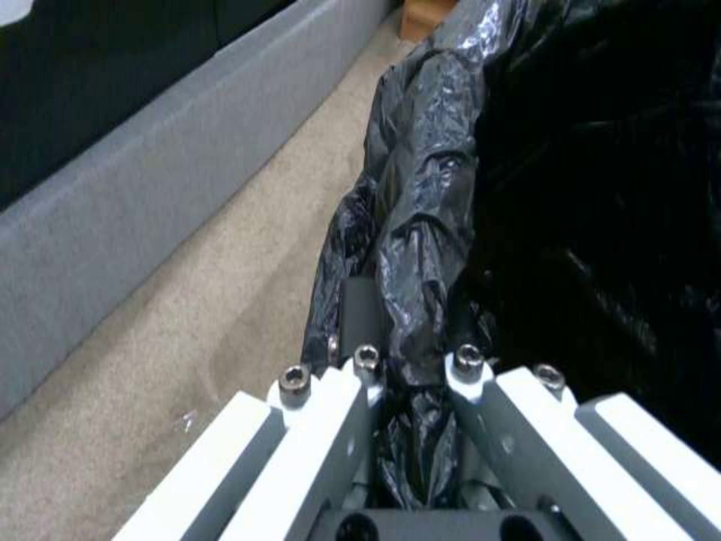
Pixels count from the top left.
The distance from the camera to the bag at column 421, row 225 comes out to 11.2 cm.
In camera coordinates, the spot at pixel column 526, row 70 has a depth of 16.3 cm.
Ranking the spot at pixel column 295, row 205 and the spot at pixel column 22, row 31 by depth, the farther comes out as the spot at pixel column 295, row 205.
